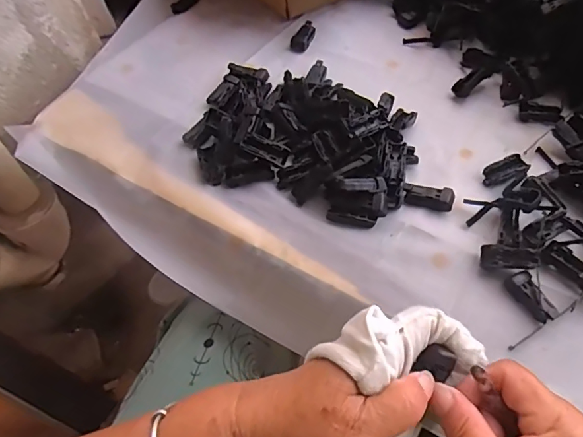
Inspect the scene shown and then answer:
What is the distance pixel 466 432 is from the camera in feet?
0.77

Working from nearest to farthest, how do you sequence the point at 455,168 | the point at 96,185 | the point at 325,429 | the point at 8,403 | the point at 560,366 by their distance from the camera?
1. the point at 325,429
2. the point at 560,366
3. the point at 455,168
4. the point at 96,185
5. the point at 8,403

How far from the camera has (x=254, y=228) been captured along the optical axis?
449 mm

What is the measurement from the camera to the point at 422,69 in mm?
555

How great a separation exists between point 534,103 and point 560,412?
1.240 feet

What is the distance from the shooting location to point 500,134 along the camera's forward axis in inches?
18.82

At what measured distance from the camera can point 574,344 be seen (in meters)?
0.34

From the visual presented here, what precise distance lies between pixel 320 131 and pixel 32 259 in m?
0.47

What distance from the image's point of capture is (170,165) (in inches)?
19.87

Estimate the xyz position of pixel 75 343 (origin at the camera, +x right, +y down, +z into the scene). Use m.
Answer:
(-0.360, 0.212, 0.870)

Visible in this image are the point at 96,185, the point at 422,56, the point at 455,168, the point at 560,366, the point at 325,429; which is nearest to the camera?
the point at 325,429

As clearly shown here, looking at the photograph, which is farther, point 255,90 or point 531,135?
point 255,90

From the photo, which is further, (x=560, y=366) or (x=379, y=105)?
(x=379, y=105)

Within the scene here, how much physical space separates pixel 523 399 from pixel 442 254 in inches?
7.44

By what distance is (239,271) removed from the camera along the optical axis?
0.45 m

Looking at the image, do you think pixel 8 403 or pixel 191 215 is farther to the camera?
pixel 8 403

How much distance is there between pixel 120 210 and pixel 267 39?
11.76 inches

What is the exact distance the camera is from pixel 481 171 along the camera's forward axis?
450 mm

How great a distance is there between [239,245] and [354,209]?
4.43 inches

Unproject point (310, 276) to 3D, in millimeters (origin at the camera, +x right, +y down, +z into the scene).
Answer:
(18, 51, 412)

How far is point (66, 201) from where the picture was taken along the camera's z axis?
767mm

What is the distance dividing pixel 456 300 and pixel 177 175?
0.982 ft

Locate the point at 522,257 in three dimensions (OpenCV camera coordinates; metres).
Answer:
(0.199, 0.034, 0.380)
